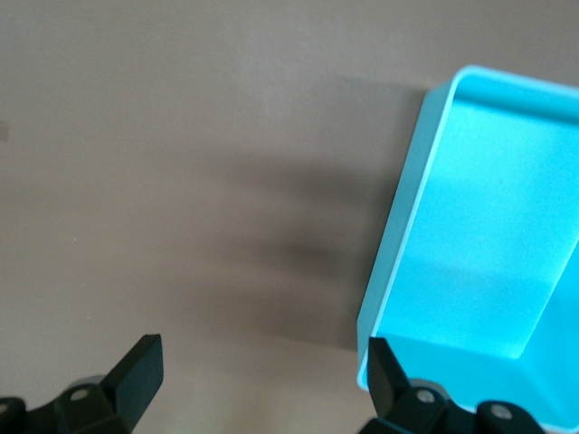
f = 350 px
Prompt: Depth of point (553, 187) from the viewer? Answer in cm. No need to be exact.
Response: 39

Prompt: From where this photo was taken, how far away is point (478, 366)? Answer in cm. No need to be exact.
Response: 43

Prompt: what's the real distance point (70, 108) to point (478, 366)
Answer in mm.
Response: 576

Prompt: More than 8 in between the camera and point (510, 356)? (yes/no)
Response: yes

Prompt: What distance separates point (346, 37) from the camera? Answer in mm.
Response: 362

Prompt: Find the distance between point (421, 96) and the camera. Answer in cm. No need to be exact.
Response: 37

